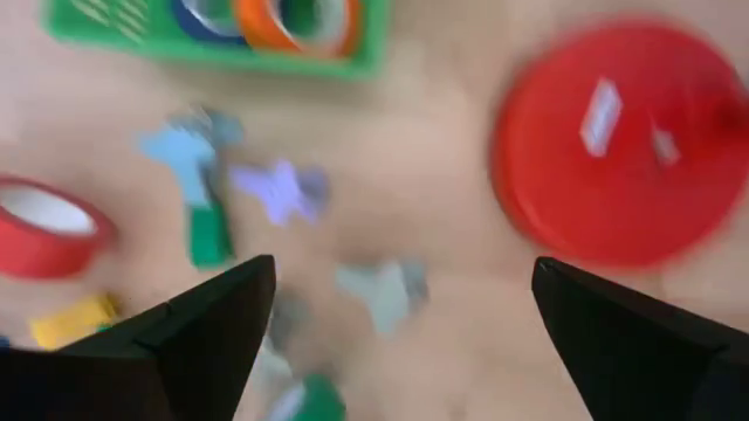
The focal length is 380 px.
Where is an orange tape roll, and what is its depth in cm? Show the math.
Location: (329, 40)
Endpoints: (242, 28), (361, 28)
Span in pixels = 361 - 242 = 119 px
Real span ≈ 5.4 cm
Depth = focal length · real span / span in pixels = 380 · 5.4 / 119 = 17.2 cm
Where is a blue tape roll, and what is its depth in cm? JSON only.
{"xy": [193, 27], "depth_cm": 20.1}
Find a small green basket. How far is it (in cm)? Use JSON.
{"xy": [129, 25], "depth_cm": 20.3}
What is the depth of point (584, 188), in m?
0.216
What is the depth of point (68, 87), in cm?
22.6
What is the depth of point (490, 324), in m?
0.240
